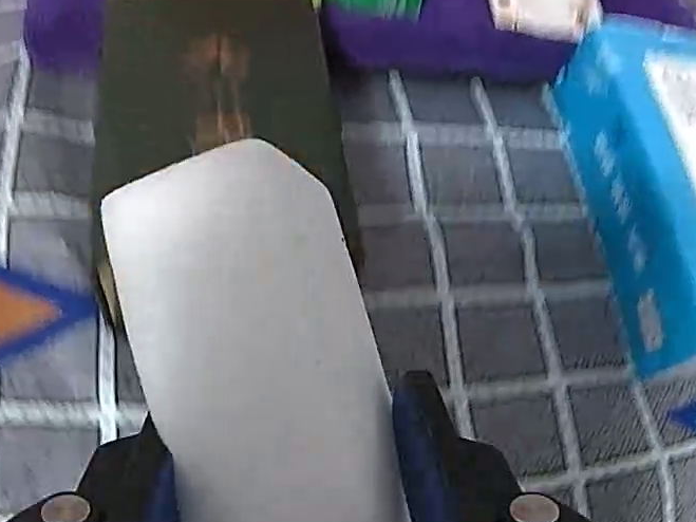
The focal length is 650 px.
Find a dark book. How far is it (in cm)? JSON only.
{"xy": [204, 63], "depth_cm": 20.7}
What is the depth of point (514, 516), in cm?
7.7
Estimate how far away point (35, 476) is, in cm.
19.1
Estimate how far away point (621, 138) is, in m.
0.25
